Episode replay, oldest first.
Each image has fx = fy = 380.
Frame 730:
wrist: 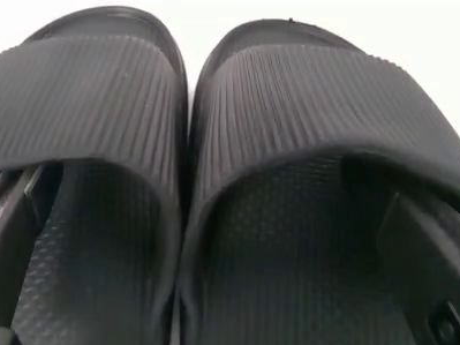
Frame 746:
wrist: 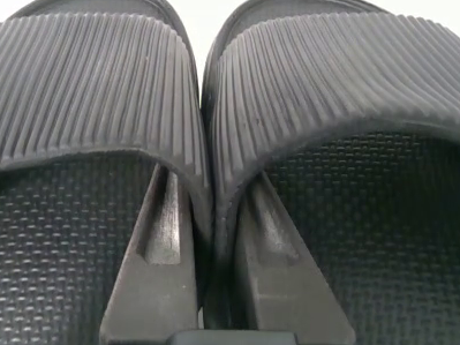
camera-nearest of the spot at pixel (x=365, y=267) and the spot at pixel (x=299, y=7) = spot at pixel (x=365, y=267)
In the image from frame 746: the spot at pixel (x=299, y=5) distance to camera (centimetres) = 14
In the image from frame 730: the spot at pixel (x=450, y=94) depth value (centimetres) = 21
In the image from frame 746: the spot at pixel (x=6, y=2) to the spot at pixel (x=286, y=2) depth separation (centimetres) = 11
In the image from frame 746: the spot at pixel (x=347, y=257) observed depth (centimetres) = 10
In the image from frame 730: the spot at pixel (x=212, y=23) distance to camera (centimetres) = 22
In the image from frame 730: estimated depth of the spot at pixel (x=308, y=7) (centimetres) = 24
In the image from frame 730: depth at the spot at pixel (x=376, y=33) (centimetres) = 23
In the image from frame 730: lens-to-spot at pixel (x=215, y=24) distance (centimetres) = 22
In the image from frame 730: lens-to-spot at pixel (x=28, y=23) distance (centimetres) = 21
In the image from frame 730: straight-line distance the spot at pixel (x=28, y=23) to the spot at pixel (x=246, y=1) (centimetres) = 13
